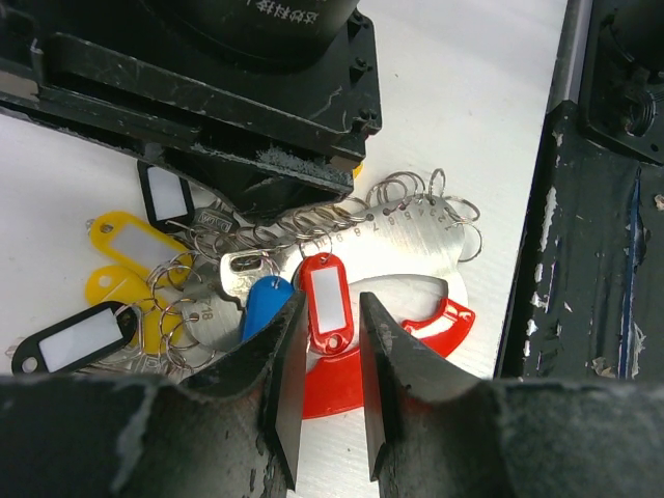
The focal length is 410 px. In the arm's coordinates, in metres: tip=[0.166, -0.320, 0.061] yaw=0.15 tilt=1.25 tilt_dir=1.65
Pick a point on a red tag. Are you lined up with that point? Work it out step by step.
Red tag: pixel (324, 280)
Spot straight below the gripper: (314, 321)
Error right in the picture ≈ 0.005 m
Error up in the picture ≈ 0.019 m
Picture right, in the arm's axes = (cos(yaw), sin(yaw)) = (cos(0.15), sin(0.15)) = (0.989, 0.149)
Picture up, in the arm's axes = (-sin(yaw), cos(yaw)) = (-0.149, 0.989)
Move = error right · picture right + error up · picture up = 0.005 · (0.989, 0.149) + 0.019 · (-0.149, 0.989) = (0.002, 0.020) m
Target = tip + move = (0.166, -0.320) + (0.002, 0.020) = (0.168, -0.300) m
Distance to move = √(0.002² + 0.020²) = 0.02010 m
Lined up (within 0.02 m)? 0.02010 ≥ 0.02, so no
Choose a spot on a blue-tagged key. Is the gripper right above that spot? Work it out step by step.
Blue-tagged key: pixel (271, 293)
Spot straight below the gripper: (314, 321)
Error right in the picture ≈ -0.021 m
Error up in the picture ≈ 0.011 m
Picture right, in the arm's axes = (cos(yaw), sin(yaw)) = (cos(0.15), sin(0.15)) = (0.989, 0.149)
Picture up, in the arm's axes = (-sin(yaw), cos(yaw)) = (-0.149, 0.989)
Move = error right · picture right + error up · picture up = -0.021 · (0.989, 0.149) + 0.011 · (-0.149, 0.989) = (-0.022, 0.008) m
Target = tip + move = (0.166, -0.320) + (-0.022, 0.008) = (0.144, -0.312) m
Distance to move = √((-0.022)² + 0.008²) = 0.023 m
Lined up (within 0.02 m)? 0.023 ≥ 0.02, so no
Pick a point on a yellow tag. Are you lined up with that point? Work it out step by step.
Yellow tag: pixel (111, 282)
Spot straight below the gripper: (314, 321)
Error right in the picture ≈ -0.090 m
Error up in the picture ≈ 0.015 m
Picture right, in the arm's axes = (cos(yaw), sin(yaw)) = (cos(0.15), sin(0.15)) = (0.989, 0.149)
Picture up, in the arm's axes = (-sin(yaw), cos(yaw)) = (-0.149, 0.989)
Move = error right · picture right + error up · picture up = -0.090 · (0.989, 0.149) + 0.015 · (-0.149, 0.989) = (-0.091, 0.001) m
Target = tip + move = (0.166, -0.320) + (-0.091, 0.001) = (0.075, -0.319) m
Distance to move = √((-0.091)² + 0.001²) = 0.091 m
Lined up (within 0.02 m)? 0.091 ≥ 0.02, so no
